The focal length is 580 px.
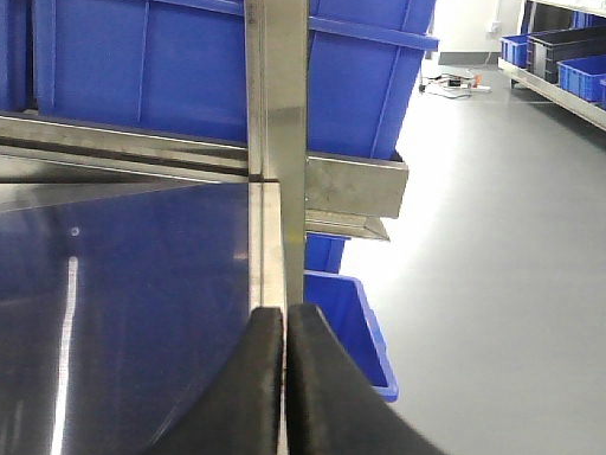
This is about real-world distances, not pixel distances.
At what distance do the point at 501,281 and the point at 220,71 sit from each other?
60.57 inches

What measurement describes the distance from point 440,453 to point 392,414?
0.011 m

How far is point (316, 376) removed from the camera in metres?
0.089

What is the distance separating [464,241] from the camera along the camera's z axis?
7.339 ft

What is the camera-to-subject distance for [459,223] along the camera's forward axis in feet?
7.786

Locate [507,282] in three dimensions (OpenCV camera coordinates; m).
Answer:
(0.671, 0.180, 1.971)

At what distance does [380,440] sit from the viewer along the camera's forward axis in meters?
0.073

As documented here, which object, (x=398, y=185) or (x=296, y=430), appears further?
(x=398, y=185)

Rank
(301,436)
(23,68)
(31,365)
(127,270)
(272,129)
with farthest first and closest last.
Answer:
1. (23,68)
2. (272,129)
3. (127,270)
4. (31,365)
5. (301,436)

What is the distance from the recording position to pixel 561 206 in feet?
8.317

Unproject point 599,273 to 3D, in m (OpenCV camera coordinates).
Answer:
(1.004, 0.153, 2.046)

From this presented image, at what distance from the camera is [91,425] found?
31.5 centimetres

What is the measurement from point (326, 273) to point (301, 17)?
82.7cm

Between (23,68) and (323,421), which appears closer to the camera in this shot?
(323,421)

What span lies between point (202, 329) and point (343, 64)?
41.5cm

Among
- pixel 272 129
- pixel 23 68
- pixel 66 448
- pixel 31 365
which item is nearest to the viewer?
pixel 66 448

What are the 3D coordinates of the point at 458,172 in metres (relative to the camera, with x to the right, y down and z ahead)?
(0.757, -0.270, 2.878)

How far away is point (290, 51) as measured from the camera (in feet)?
1.931

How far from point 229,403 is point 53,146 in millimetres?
661

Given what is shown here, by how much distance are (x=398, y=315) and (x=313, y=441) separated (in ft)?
5.733

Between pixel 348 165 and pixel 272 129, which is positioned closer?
pixel 272 129

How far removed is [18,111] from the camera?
0.705 metres

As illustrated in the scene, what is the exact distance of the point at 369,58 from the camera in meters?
0.692
